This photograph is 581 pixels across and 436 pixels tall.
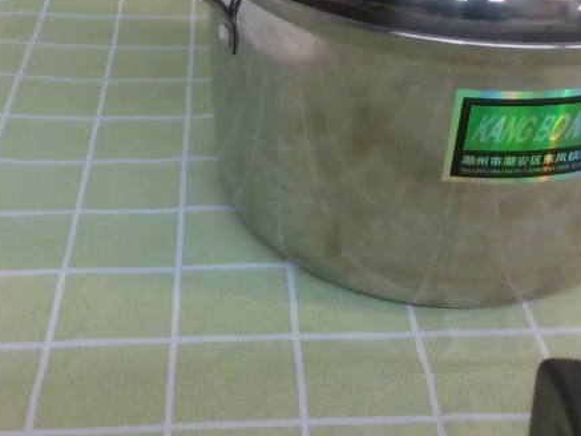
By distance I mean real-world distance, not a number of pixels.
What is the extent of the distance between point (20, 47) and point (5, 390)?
0.318 meters

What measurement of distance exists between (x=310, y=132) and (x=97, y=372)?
13.3 cm

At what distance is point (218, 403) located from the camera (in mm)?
324

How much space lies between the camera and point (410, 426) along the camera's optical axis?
12.44 inches

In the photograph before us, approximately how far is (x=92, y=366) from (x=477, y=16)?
0.678ft

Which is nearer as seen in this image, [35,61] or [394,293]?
[394,293]

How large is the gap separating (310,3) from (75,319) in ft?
0.573

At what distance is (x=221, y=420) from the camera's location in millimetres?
317

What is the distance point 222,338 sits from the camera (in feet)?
1.155

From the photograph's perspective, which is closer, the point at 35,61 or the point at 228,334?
the point at 228,334

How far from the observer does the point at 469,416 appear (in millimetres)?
320

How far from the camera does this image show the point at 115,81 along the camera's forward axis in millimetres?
535

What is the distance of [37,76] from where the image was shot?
536 mm

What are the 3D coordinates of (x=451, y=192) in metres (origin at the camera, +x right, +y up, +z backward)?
(0.064, 0.010, -0.321)

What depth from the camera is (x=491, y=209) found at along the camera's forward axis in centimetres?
32.6

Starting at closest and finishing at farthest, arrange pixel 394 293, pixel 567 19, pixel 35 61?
1. pixel 567 19
2. pixel 394 293
3. pixel 35 61

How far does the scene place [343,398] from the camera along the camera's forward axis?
327 mm

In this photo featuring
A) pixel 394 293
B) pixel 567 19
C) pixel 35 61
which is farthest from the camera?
pixel 35 61

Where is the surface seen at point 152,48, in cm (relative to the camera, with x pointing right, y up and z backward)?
(-9.9, 12.1, -57.3)

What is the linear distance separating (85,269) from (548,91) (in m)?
0.225

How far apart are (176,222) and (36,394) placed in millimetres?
122

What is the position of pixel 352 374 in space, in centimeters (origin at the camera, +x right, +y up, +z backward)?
(2.6, -6.6, -33.7)
